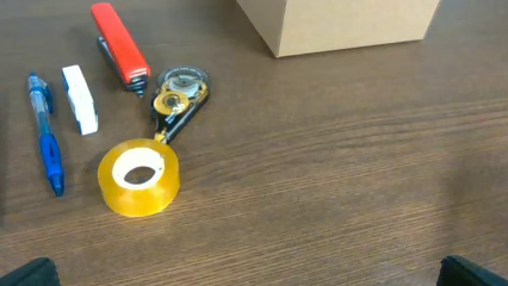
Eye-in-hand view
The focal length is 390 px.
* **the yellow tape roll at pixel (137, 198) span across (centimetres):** 5
